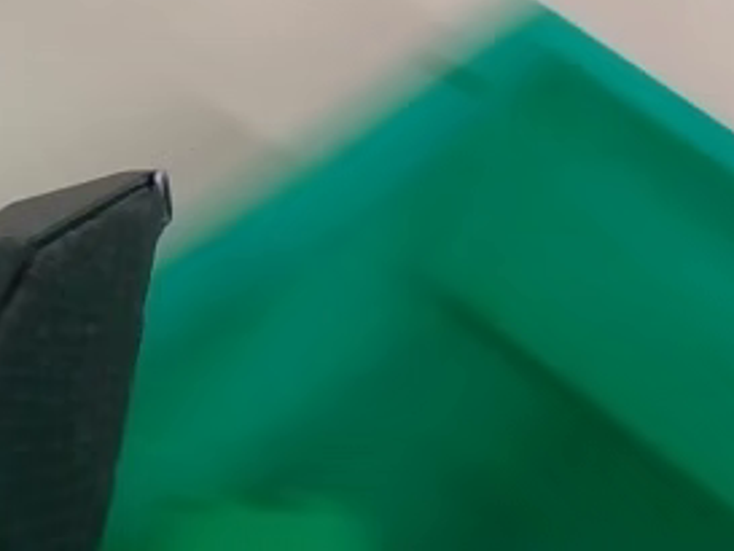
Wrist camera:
Prompt: How much greater is the camera distance to pixel (555, 108) than to pixel (22, 307)?
Response: 16.6 cm.

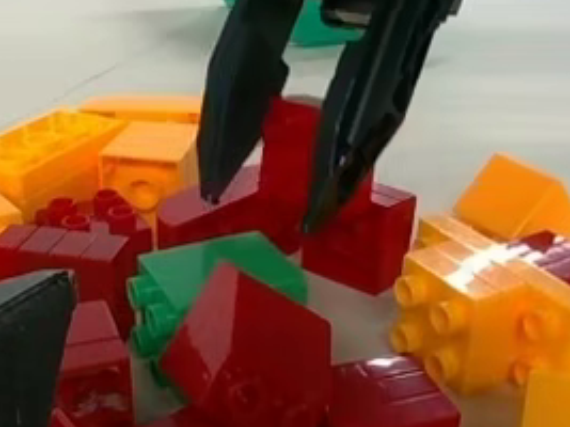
Prompt: How much greater is the camera distance to pixel (139, 323) than to pixel (191, 334)?
Response: 3.3 cm.

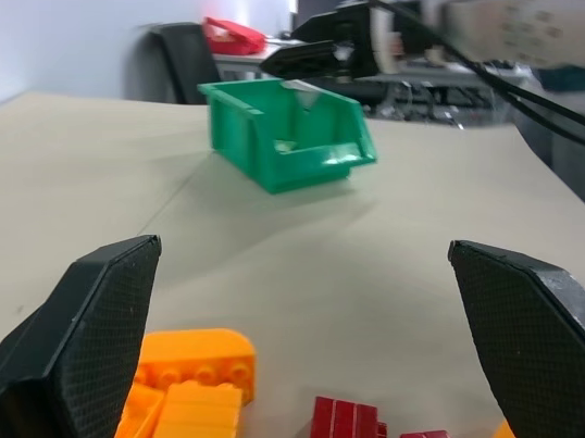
Prompt: How much greater is the camera distance to pixel (160, 220) than to pixel (81, 420)?
Response: 30.0 cm.

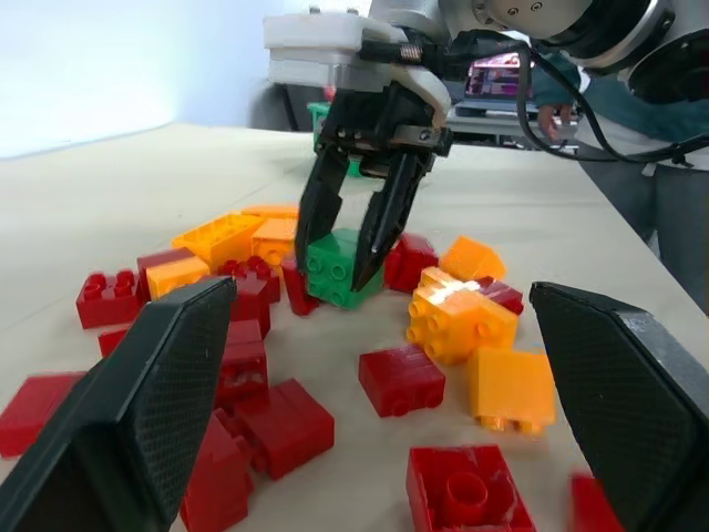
Prompt: How much greater is the camera distance to pixel (676, 83) than to pixel (294, 376)?
Response: 5.0 cm.

